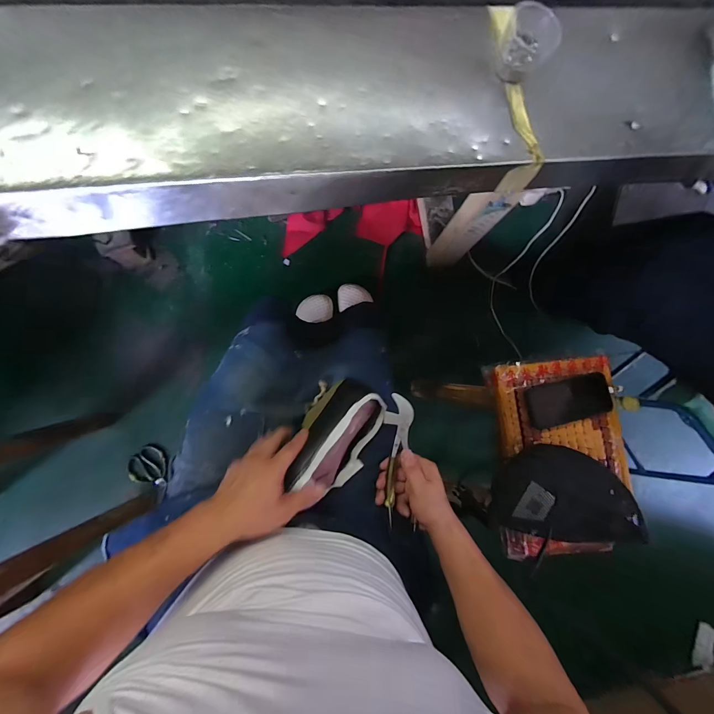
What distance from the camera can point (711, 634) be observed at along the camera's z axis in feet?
3.055

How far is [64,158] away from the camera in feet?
1.130

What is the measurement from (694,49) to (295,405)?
754 mm

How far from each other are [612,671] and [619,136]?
1.487m

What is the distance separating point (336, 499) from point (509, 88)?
1.966ft

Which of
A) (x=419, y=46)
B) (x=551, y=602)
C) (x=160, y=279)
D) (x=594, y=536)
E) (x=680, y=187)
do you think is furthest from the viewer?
(x=551, y=602)

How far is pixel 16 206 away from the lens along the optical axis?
13.71 inches

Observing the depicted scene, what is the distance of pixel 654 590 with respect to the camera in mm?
1009

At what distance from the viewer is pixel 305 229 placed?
1.033 metres

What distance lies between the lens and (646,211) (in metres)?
1.056

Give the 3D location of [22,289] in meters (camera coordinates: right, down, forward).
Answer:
(-0.996, -0.202, 0.972)

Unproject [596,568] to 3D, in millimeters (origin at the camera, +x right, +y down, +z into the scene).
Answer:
(814, 721, 1110)

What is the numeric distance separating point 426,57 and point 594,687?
171.7cm

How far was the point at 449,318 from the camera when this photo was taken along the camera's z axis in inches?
41.39

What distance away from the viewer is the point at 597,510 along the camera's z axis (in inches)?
23.42

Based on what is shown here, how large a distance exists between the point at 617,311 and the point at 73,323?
1658 mm

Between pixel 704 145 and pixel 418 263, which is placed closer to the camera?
pixel 704 145

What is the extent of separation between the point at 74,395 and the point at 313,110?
3.730 ft

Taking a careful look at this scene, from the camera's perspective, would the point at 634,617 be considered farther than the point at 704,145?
Yes

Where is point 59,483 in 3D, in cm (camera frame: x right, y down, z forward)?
(-80.2, 34.1, 88.1)

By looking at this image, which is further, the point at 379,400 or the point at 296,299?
the point at 296,299

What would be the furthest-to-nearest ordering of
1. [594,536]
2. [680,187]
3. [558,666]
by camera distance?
[680,187], [594,536], [558,666]

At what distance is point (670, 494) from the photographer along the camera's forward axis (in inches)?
41.29
